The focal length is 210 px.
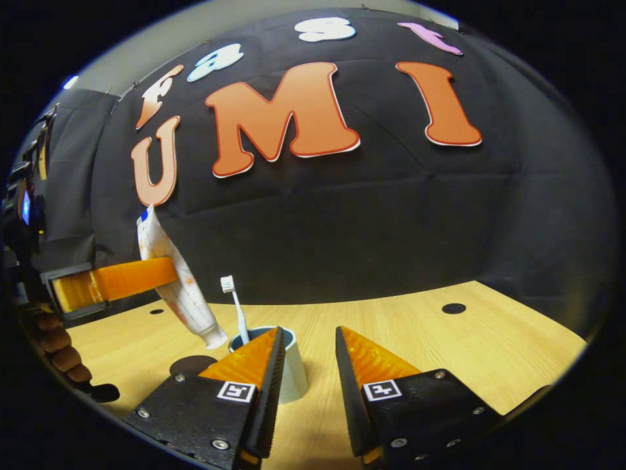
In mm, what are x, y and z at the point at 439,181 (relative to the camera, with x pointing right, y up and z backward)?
(277, 135, -382)

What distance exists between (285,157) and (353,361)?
442mm

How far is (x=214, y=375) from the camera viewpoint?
0.074 meters

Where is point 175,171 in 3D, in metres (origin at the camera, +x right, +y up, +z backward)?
(-0.401, 0.216, -0.489)

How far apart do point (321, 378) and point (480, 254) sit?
474 millimetres

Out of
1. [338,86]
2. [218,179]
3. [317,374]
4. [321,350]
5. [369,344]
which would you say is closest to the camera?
[369,344]

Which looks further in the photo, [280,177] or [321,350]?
[280,177]

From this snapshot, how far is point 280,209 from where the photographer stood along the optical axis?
18.28 inches

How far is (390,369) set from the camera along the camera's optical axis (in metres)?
0.081

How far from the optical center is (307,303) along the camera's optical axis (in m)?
0.508

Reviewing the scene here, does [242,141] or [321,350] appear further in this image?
[242,141]

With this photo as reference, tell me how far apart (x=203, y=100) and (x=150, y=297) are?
80.7cm

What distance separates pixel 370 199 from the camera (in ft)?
1.391

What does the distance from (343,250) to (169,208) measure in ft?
1.708

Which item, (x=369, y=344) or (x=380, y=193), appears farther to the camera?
(x=380, y=193)

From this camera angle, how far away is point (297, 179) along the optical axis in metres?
0.441

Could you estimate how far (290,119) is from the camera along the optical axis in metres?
0.403

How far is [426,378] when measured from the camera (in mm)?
61

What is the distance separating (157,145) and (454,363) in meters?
0.923

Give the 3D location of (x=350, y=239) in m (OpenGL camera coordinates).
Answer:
(0.082, -0.012, -0.453)

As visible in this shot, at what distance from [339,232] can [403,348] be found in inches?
11.70

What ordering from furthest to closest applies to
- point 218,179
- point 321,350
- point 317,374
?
point 218,179
point 321,350
point 317,374

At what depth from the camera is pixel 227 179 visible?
0.469 metres
